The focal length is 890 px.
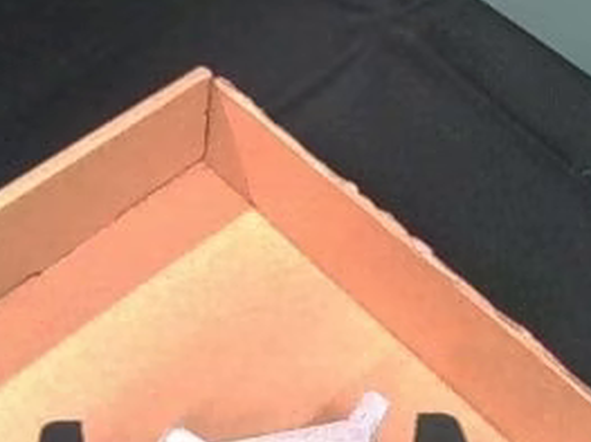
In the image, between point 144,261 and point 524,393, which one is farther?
point 144,261

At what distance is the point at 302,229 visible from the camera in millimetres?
265

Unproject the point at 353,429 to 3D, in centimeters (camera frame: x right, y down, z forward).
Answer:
(1.3, 4.7, 20.8)

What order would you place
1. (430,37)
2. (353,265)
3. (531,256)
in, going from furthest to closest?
1. (430,37)
2. (531,256)
3. (353,265)

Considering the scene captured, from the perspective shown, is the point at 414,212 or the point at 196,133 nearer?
the point at 196,133

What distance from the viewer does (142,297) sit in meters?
0.254

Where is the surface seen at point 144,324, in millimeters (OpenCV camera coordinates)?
(-43, 29, 250)

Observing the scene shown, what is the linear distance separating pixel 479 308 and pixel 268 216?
2.93 inches

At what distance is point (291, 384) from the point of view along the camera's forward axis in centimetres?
24.8

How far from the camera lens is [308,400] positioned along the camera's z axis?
24.7 centimetres

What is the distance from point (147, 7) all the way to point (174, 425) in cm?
15.8

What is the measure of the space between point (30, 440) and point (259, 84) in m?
0.143

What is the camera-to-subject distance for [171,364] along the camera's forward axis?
0.245 metres

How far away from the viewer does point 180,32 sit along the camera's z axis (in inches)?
12.39

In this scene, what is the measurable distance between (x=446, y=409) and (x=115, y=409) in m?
0.090

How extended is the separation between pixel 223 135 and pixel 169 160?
0.71 inches

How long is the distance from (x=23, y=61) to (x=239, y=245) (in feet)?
0.339

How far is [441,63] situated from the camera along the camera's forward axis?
323 millimetres

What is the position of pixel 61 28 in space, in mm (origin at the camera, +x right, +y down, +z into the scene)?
(-84, -70, 308)

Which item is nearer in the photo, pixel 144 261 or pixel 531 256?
pixel 144 261

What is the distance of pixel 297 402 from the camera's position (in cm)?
24.6

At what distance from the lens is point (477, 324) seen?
23.2cm

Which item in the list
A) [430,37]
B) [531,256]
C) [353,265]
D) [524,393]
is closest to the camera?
[524,393]
